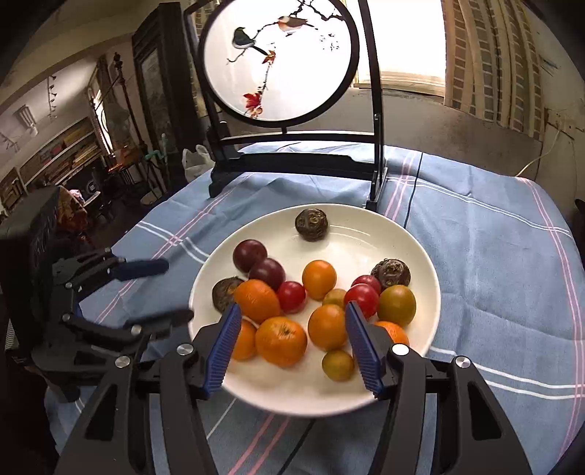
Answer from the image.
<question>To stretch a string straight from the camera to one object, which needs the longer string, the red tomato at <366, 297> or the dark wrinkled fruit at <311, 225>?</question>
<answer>the dark wrinkled fruit</answer>
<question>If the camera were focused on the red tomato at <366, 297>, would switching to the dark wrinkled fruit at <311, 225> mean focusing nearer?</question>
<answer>no</answer>
